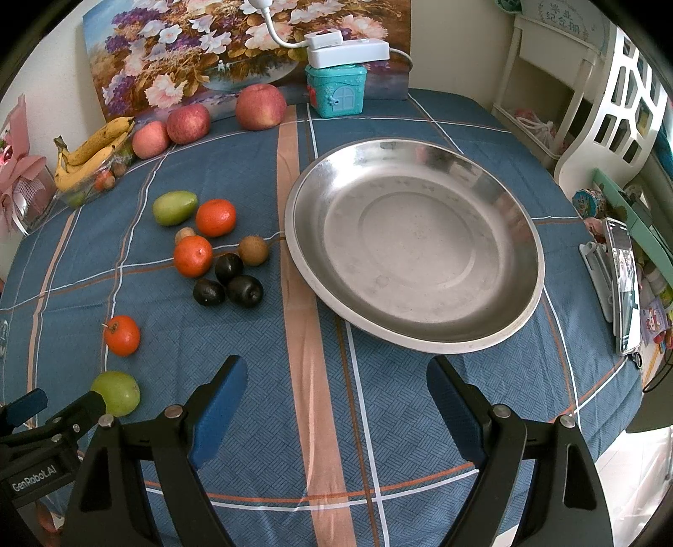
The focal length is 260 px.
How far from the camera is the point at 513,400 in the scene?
0.508ft

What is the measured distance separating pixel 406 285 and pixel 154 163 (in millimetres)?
420

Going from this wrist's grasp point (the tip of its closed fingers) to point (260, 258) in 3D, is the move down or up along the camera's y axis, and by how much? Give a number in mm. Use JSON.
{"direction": "up", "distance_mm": 61}

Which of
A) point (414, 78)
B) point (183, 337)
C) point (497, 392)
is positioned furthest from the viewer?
point (414, 78)

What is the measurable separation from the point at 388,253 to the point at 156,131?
16.66 inches

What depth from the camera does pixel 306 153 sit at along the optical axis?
27.7 cm

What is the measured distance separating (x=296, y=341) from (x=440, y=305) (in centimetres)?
11.6

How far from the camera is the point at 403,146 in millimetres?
251

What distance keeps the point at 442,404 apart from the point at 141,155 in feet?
1.70

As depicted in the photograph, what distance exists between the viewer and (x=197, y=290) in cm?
18.4

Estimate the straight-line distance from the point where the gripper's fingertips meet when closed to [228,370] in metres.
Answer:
0.06

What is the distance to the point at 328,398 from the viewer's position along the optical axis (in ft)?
0.54

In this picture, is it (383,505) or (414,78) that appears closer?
(383,505)

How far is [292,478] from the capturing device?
0.14 meters

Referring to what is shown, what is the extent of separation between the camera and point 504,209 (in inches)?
8.68

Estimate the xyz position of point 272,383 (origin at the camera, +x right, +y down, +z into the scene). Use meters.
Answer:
(-0.044, 0.067, 0.170)

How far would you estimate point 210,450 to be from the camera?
2.51 inches

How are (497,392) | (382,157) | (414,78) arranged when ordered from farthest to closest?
(414,78)
(382,157)
(497,392)

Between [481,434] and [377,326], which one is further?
[377,326]

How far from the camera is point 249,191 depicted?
0.831ft

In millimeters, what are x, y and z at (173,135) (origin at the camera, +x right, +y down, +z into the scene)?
(-263, -249, 303)

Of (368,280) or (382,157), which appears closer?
(368,280)

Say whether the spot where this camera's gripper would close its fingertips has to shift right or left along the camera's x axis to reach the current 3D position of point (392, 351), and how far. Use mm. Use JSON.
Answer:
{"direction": "right", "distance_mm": 40}

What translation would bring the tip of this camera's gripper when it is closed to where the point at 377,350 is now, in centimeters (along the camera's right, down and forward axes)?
(2.9, 0.8, 5.1)

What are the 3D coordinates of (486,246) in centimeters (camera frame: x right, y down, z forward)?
(14.9, -4.2, 22.1)

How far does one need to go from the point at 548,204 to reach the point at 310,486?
16.70 inches

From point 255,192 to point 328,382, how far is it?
20.3 cm
